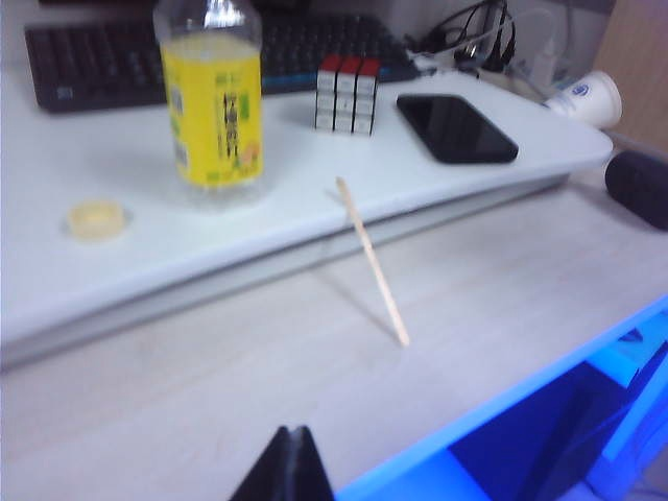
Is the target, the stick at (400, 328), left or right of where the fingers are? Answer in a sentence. The answer is right.
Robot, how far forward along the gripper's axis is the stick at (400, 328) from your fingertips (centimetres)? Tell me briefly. About 20.5 centimeters.
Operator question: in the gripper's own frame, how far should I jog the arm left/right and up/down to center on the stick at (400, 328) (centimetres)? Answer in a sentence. You'd move 4.8 centimeters to the right and 13.2 centimeters down.
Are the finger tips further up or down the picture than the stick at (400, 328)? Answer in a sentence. The finger tips are further down in the picture.
